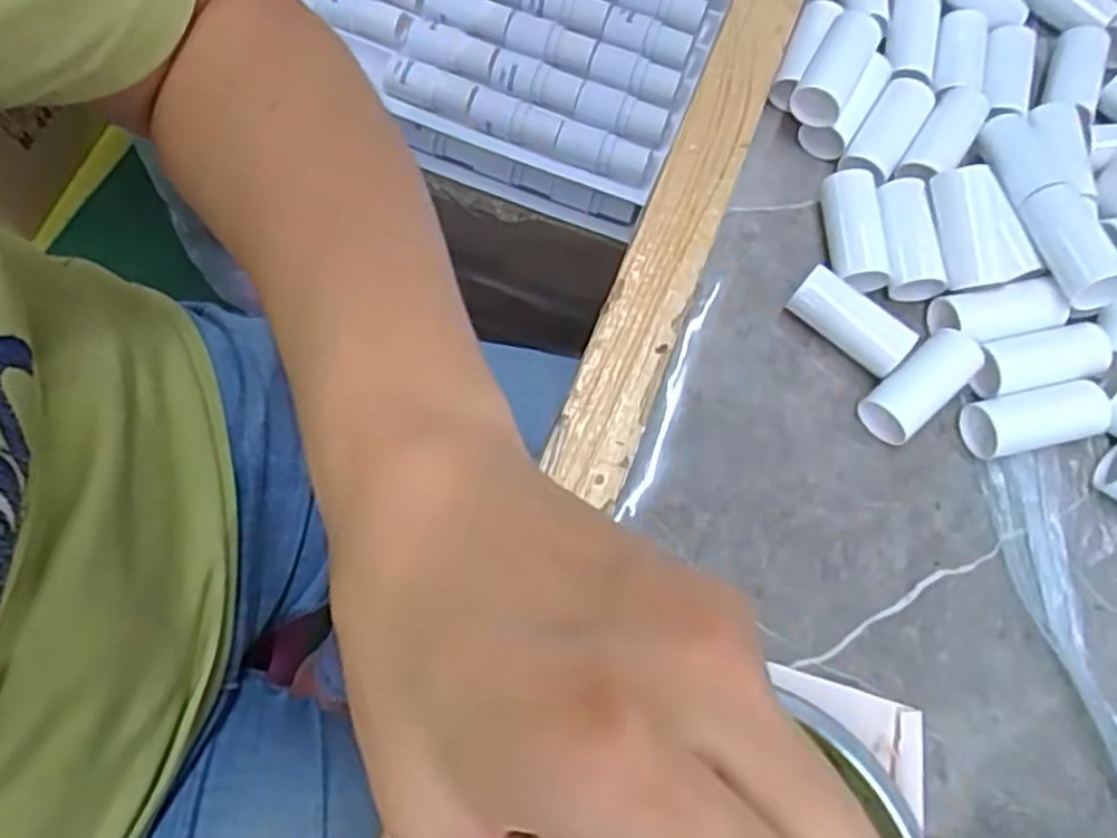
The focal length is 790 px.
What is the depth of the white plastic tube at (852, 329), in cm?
30.0
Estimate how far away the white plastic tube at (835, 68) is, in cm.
32.2
